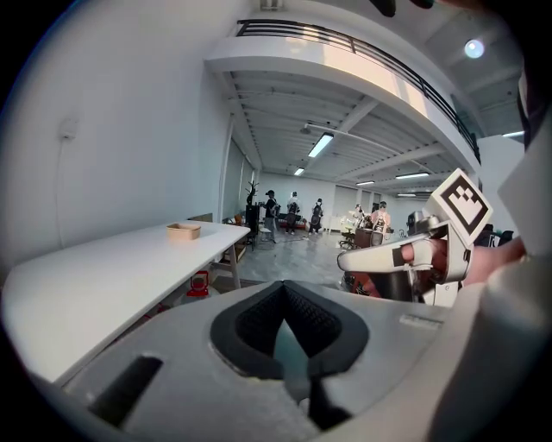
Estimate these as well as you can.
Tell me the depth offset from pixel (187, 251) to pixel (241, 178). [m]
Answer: 3.27 m
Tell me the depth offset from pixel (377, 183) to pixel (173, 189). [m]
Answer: -3.57 m
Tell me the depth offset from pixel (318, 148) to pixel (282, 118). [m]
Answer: -0.44 m
